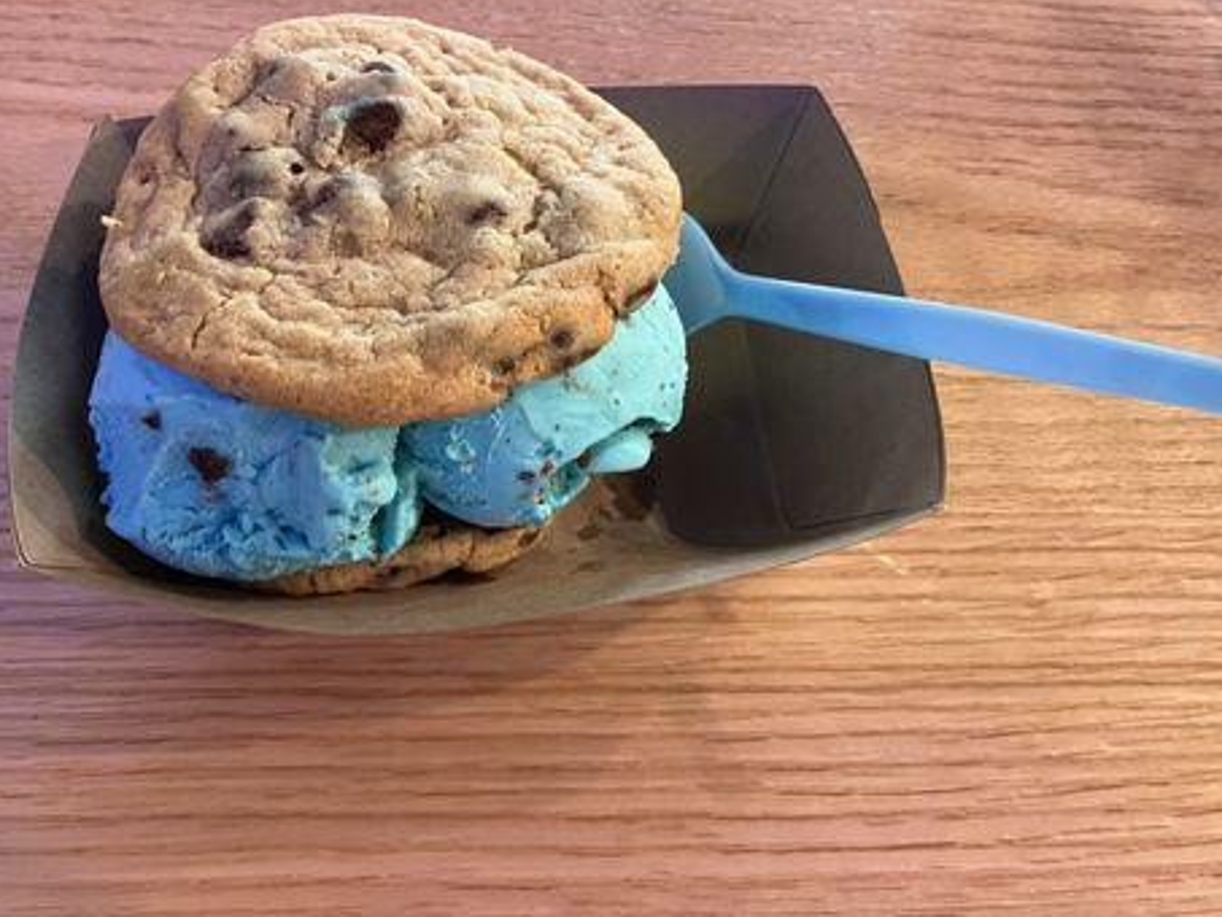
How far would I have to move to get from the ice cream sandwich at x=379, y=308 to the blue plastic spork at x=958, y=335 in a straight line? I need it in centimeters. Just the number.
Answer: 9.2
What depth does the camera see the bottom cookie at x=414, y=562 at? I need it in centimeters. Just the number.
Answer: 30.7
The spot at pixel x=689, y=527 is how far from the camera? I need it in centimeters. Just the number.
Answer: 34.8
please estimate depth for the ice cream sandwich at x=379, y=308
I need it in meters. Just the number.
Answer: 0.290
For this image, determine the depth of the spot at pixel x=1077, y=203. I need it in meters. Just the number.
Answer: 0.397
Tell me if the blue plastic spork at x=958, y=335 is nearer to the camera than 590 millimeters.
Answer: yes
